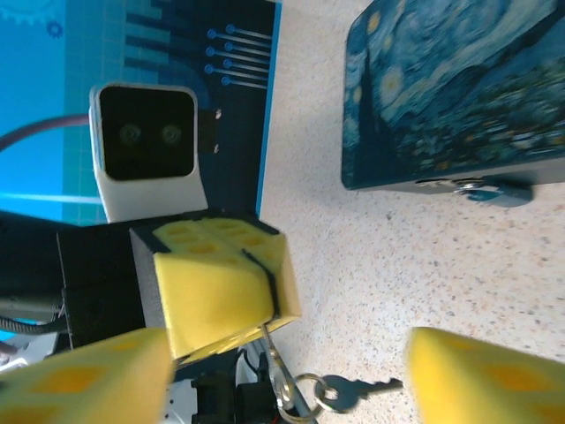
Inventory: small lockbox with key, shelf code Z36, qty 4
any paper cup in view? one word No
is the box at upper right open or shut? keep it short Shut
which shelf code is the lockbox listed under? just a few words Z36
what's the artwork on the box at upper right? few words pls Swirling Starry Night style painting
Compute the depth of the counter near (397, 265) in camera coordinates. [inches] 12.2 inches
